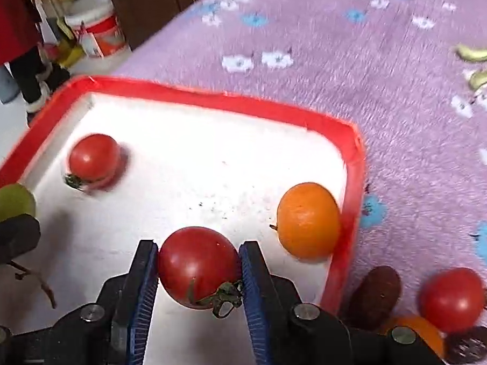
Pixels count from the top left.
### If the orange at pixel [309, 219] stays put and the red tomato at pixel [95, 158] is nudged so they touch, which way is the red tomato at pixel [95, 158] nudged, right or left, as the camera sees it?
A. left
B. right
B

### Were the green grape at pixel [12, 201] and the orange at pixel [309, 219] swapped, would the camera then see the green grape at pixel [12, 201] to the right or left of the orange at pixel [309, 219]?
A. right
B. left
A

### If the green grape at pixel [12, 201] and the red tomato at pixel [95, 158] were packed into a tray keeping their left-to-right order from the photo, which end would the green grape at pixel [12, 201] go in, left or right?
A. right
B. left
B

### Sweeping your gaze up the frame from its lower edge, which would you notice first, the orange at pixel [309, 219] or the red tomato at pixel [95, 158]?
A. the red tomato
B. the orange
B

